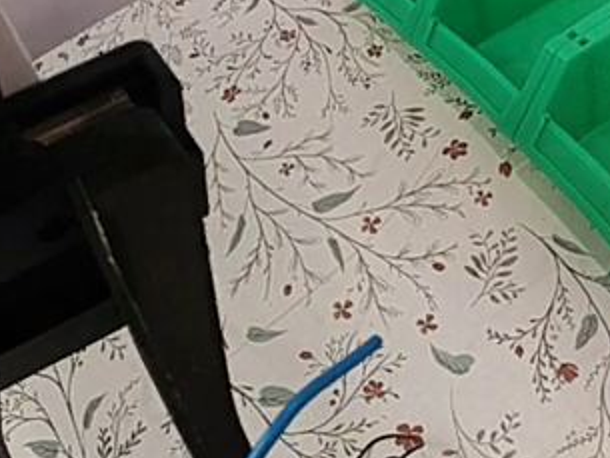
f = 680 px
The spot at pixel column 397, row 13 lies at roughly 49.8 centimetres from the camera.
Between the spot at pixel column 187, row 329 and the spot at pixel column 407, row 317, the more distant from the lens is the spot at pixel column 407, row 317.
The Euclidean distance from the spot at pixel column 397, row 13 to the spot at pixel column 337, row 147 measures 11.4 centimetres.
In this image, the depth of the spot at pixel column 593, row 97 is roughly 39.7 centimetres.
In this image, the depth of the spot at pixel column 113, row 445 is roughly 41.7 centimetres.
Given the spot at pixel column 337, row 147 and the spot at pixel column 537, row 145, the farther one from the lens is the spot at pixel column 337, row 147.
